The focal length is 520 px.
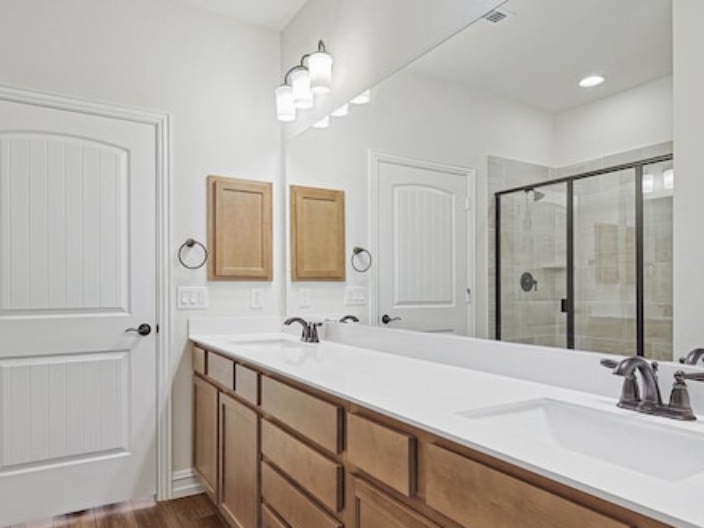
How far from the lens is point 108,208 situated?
8.48 feet

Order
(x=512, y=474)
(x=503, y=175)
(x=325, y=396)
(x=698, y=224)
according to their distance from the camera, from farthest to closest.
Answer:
1. (x=503, y=175)
2. (x=325, y=396)
3. (x=698, y=224)
4. (x=512, y=474)

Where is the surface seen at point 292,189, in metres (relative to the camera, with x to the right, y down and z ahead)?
(-0.33, -0.41, 2.90)

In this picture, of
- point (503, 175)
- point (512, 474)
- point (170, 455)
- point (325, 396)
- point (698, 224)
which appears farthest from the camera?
point (170, 455)

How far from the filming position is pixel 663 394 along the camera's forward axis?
1213mm

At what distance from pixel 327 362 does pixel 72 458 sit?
148 centimetres

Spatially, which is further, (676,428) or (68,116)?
(68,116)

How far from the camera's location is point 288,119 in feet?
9.40

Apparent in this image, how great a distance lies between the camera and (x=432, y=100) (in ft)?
6.59

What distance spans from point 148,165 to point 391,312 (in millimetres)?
1496

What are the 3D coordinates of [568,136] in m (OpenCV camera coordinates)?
(0.59, -0.35, 1.46)

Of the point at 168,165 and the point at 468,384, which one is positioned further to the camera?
the point at 168,165

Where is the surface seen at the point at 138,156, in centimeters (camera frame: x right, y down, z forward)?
(-109, -55, 268)

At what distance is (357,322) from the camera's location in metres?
2.43

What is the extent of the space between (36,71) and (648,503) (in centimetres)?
285

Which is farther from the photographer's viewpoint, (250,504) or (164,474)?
(164,474)

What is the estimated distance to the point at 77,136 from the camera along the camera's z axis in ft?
8.32

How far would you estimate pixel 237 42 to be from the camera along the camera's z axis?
3.01 metres

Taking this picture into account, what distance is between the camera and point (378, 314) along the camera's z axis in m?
2.29

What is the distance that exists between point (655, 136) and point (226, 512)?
2065 millimetres

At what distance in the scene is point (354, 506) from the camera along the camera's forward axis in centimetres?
128

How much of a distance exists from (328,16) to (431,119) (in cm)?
105

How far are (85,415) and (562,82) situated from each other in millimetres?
2464
